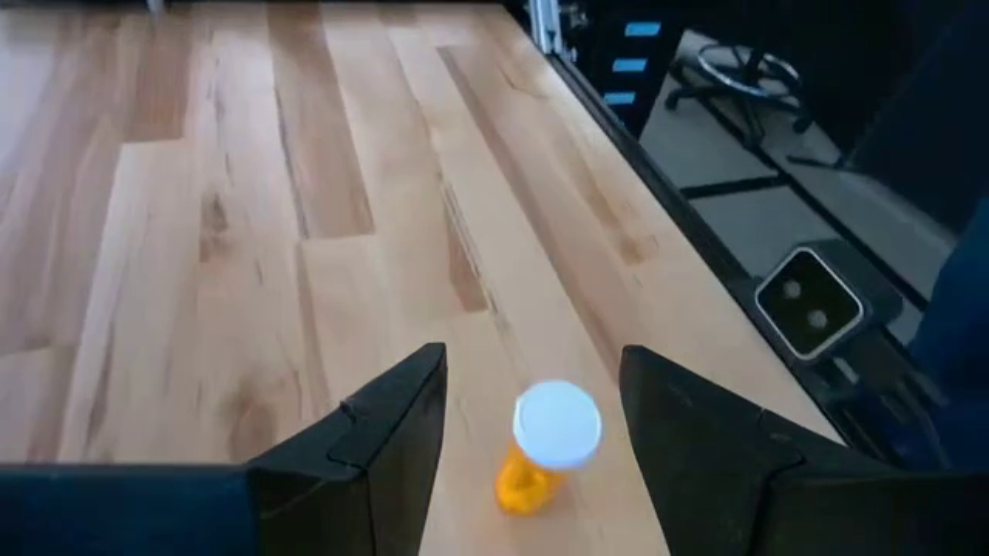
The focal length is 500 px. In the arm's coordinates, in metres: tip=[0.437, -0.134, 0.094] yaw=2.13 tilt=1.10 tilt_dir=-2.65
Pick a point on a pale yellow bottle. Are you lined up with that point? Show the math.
Pale yellow bottle: at (558, 417)
Spot straight below the gripper: (488, 527)
Offset right in the picture ≈ 0.015 m
Offset up in the picture ≈ 0.012 m
Picture right, in the arm's axes = (cos(yaw), sin(yaw)) = (cos(2.13), sin(2.13)) = (-0.531, 0.848)
Picture up, in the arm's axes = (-sin(yaw), cos(yaw)) = (-0.848, -0.531)
Move = offset right * picture right + offset up * picture up = 0.015 * (-0.531, 0.848) + 0.012 * (-0.848, -0.531) = (-0.018, 0.006) m
New position = tip + move = (0.437, -0.134) + (-0.018, 0.006) = (0.419, -0.128) m
Distance to move = sqrt((-0.018)^2 + 0.006^2) = 0.019 m
Lined up (within 0.02 m)? 0.019 < 0.02, so yes
